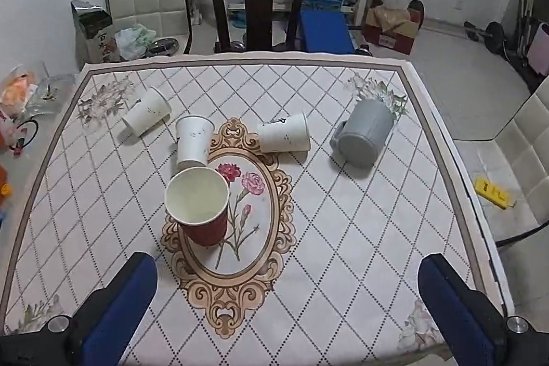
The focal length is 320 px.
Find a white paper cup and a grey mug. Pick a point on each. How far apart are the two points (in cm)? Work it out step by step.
White paper cup: at (195, 131), depth: about 53.6 cm
Grey mug: at (360, 138), depth: about 53.4 cm
Offset in the image plane: about 28.2 cm
Depth offset = 53.6 - 53.4 = 0.2 cm
Distance = sqrt(offset in the image plane^2 + depth offset^2) = sqrt(28.2^2 + 0.2^2) = 28.2 cm
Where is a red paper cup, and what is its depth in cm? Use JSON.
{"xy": [198, 192], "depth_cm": 42.3}
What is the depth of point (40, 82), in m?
0.67
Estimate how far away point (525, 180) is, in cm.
91.4
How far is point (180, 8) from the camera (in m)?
1.31
